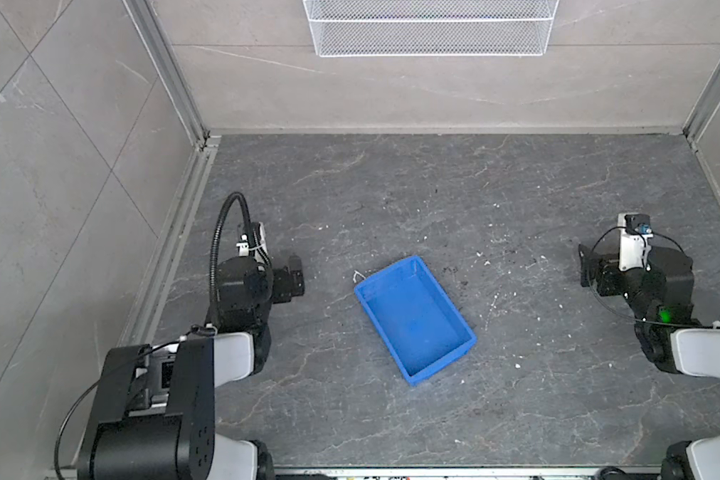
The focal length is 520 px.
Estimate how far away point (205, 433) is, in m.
0.47
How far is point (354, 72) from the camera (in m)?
1.14
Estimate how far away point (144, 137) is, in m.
1.04
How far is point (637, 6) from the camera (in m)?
1.03
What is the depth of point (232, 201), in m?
0.71
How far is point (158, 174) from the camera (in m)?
1.12
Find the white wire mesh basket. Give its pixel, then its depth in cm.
(381, 3), 92.8 cm
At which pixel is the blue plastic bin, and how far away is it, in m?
(406, 305), 0.941 m
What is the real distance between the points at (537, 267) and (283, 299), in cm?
47.8
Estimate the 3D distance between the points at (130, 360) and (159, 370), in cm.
3.5
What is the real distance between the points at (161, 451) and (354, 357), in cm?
47.7
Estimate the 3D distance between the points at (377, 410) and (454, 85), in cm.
68.5
